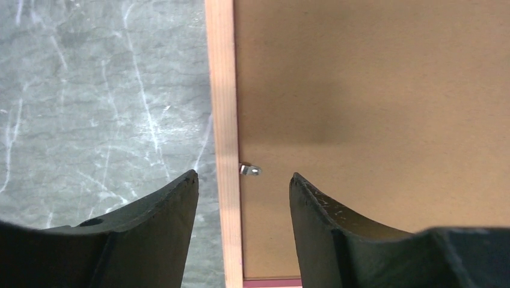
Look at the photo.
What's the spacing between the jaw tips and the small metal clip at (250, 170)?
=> 2.3 inches
